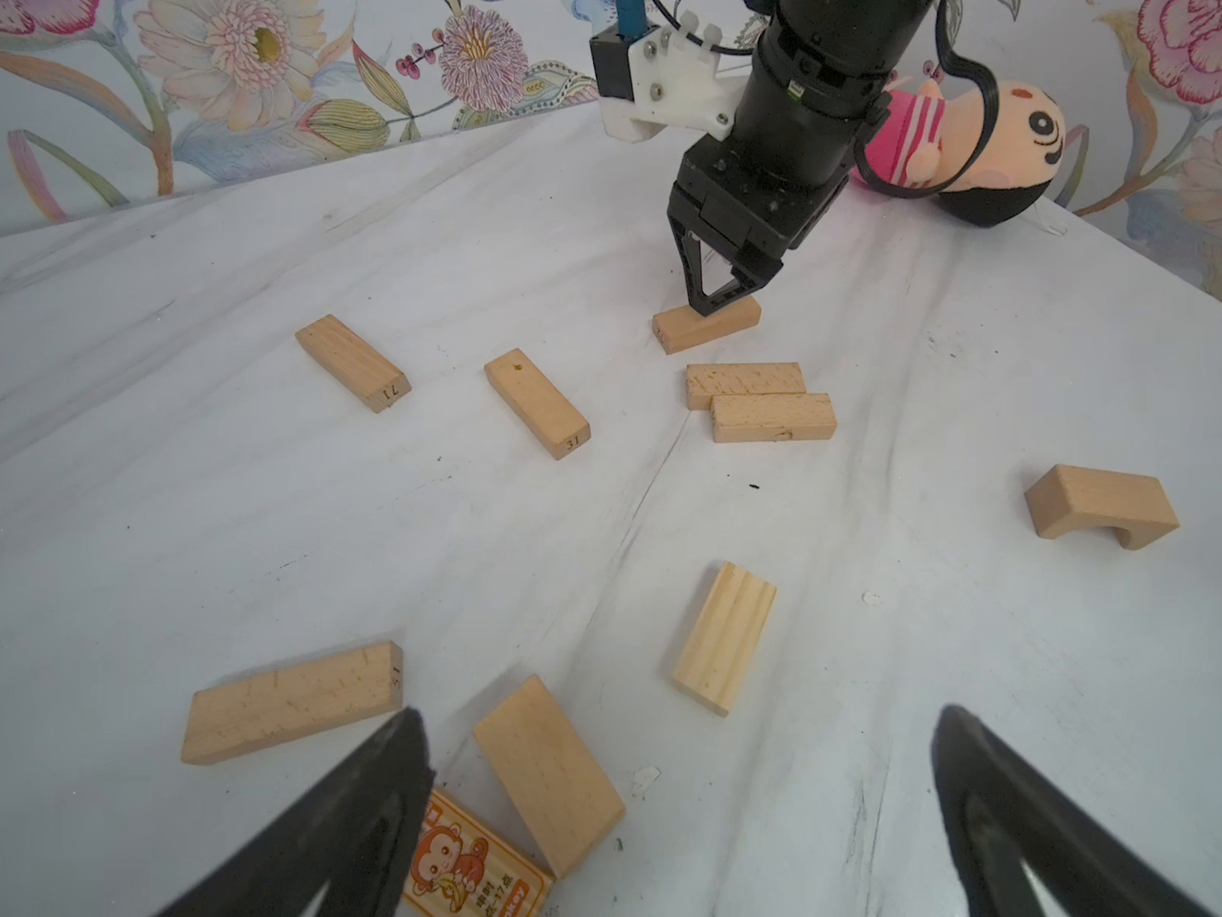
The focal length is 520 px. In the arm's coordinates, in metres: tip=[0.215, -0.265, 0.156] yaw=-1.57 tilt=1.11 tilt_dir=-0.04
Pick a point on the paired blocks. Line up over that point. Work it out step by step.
Paired blocks: pixel (758, 401)
Spot straight below the gripper: (648, 807)
Error right in the image ≈ 0.061 m
Error up in the image ≈ 0.196 m
Image right, in the arm's axes = (cos(yaw), sin(yaw)) = (cos(-1.57), sin(-1.57)) = (0.001, -1.000)
Image up, in the arm's axes = (-sin(yaw), cos(yaw)) = (1.000, 0.001)
Move = error right * image right + error up * image up = 0.061 * (0.001, -1.000) + 0.196 * (1.000, 0.001) = (0.196, -0.061) m
Goal = tip + move = (0.215, -0.265) + (0.196, -0.061) = (0.411, -0.326) m
Distance to move = sqrt(0.196^2 + (-0.061)^2) = 0.205 m
Lined up already (within 0.02 m)? 0.205 >= 0.02, so no
